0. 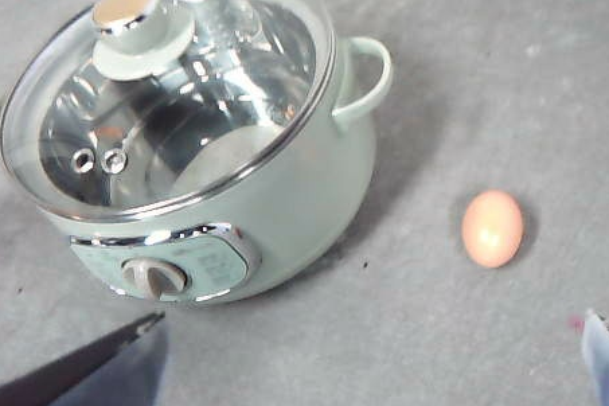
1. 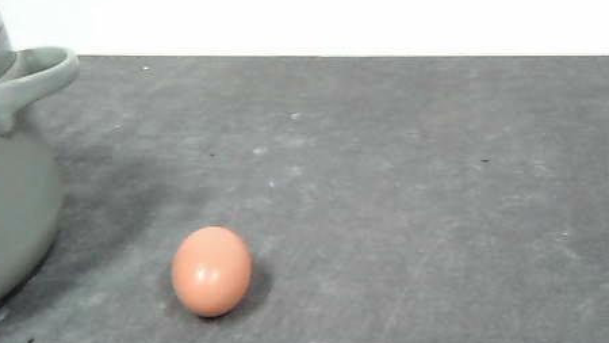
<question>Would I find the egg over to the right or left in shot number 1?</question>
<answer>left</answer>
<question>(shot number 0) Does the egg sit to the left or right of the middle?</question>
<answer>right</answer>
